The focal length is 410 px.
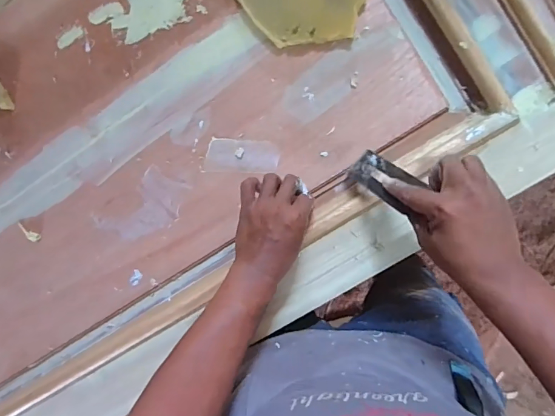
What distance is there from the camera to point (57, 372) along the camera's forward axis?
2.053 feet

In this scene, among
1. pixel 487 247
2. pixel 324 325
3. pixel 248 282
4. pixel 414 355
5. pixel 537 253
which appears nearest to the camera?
pixel 487 247

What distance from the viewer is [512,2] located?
56.6 cm

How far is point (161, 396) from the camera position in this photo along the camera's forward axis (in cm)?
39.0

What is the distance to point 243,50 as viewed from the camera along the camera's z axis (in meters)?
0.567

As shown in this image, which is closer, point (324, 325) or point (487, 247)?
point (487, 247)

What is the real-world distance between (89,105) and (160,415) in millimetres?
434

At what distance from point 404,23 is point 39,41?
518 mm

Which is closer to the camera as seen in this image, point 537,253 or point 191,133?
point 191,133

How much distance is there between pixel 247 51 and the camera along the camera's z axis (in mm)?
567

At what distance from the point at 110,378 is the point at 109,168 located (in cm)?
35.4

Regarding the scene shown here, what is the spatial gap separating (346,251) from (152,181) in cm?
29.8

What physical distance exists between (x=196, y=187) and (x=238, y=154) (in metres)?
0.079

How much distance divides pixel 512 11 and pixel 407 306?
0.432 metres

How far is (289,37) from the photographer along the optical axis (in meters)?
0.553

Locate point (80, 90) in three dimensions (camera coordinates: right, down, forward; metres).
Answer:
(-0.292, -0.174, 0.574)

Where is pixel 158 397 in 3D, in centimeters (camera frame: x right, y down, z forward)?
(-11.8, 18.6, 39.0)

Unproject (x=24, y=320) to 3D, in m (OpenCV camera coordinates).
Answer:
(-0.405, 0.180, 0.608)

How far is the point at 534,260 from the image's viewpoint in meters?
1.459

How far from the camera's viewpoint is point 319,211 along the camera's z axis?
1.949ft

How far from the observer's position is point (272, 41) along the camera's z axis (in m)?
0.561

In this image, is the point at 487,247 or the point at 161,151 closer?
the point at 487,247

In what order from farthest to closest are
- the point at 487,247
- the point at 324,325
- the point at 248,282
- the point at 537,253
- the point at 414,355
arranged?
the point at 537,253, the point at 324,325, the point at 414,355, the point at 248,282, the point at 487,247
